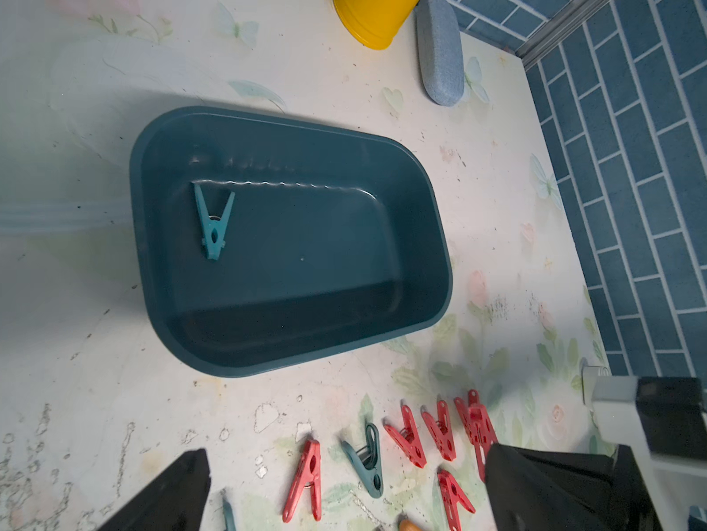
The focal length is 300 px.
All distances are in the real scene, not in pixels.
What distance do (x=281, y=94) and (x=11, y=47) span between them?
192 mm

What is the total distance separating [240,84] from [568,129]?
0.65 metres

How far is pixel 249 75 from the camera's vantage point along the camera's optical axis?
29.6 cm

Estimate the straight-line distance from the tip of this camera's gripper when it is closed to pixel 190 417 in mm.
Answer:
169

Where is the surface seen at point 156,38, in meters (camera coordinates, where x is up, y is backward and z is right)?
(0.180, -0.258, -0.167)

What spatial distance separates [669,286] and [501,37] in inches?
21.00

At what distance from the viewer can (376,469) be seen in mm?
254

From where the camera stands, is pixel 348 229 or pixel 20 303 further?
pixel 348 229

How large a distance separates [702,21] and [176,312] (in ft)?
2.60

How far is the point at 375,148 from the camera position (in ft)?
0.92

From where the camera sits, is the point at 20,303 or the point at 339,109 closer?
the point at 20,303

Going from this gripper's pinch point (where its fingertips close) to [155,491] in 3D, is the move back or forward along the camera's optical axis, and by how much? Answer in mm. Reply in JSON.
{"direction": "back", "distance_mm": 24}

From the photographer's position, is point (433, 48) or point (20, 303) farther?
point (433, 48)

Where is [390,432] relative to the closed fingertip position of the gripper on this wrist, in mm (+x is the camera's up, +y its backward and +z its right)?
(-97, -189, 38)

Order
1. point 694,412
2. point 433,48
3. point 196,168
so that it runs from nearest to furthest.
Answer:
point 694,412 → point 196,168 → point 433,48

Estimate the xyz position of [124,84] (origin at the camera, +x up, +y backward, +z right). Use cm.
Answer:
(13.2, -23.7, -18.0)

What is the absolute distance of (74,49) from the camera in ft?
0.74

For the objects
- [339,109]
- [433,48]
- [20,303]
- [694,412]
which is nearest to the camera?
[694,412]

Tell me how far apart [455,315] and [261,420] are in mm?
250

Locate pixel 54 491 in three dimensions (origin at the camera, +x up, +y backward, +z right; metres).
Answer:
(-0.125, -0.165, -0.177)

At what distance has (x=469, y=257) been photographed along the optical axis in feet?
1.34

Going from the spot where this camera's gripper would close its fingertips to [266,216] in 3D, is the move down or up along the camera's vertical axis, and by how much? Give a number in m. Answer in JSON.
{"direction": "up", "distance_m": 0.096}

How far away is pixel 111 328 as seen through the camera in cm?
19.7

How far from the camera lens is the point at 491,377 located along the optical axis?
0.38 meters

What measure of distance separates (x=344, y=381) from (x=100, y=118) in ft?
0.91

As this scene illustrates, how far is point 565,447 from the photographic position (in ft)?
1.41

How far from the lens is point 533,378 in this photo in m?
0.42
